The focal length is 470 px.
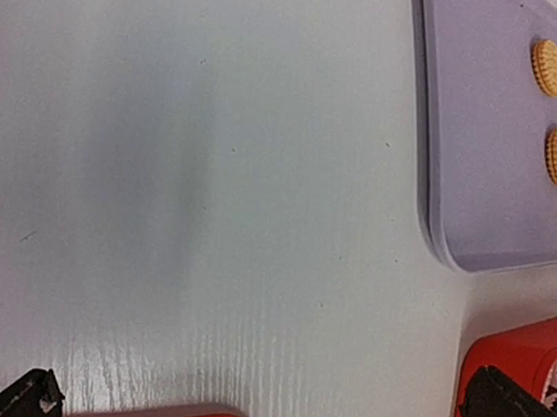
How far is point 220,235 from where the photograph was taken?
191 millimetres

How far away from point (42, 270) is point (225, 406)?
0.096 metres

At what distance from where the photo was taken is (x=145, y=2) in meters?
0.172

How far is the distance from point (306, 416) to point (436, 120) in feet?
0.557

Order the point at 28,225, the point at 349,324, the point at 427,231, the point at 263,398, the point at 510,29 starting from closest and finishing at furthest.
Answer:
the point at 28,225 < the point at 263,398 < the point at 349,324 < the point at 427,231 < the point at 510,29

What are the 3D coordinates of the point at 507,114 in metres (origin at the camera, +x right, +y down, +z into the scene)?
(0.164, -0.063, 0.305)

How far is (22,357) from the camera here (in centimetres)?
14.9

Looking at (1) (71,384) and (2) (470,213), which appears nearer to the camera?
(1) (71,384)

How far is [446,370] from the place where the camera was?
270 mm

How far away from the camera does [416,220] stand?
25.3cm

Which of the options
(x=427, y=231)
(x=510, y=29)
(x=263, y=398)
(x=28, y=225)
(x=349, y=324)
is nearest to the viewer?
(x=28, y=225)

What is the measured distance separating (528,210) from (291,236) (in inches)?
8.30

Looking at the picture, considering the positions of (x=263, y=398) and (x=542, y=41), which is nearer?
(x=263, y=398)

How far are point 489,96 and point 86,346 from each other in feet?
0.920

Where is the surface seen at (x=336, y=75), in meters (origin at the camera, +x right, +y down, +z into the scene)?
(0.029, -0.065, 0.224)

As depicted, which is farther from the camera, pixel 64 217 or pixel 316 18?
pixel 316 18

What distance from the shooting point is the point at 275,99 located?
20.5 centimetres

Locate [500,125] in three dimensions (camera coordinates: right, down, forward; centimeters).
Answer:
(15.4, -5.4, 29.9)

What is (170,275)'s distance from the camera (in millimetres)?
180

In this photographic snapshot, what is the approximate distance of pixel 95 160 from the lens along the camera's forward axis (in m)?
0.164

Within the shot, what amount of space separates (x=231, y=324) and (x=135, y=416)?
55 mm

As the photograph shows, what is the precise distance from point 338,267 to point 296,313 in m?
0.031

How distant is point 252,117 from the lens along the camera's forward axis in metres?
0.199
